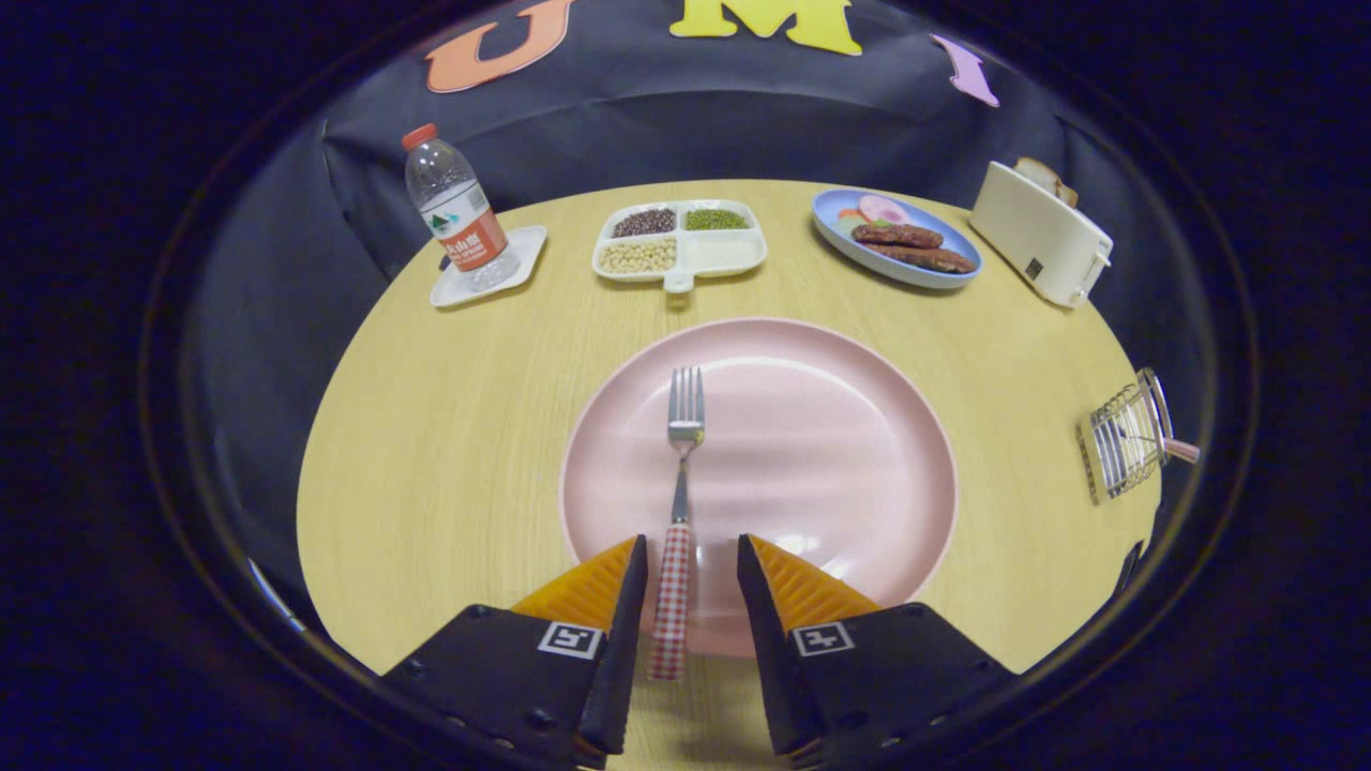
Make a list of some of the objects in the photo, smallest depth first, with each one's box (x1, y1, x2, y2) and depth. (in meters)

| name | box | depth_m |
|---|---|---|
| pink plate | [560, 318, 956, 656] | 0.184 |
| fork with checkered handle | [648, 367, 705, 680] | 0.196 |
| grilled sausage | [865, 244, 975, 274] | 0.248 |
| grilled sausage | [853, 225, 944, 248] | 0.261 |
| white divided tray | [591, 199, 767, 293] | 0.288 |
| blue oval plate | [813, 188, 982, 289] | 0.340 |

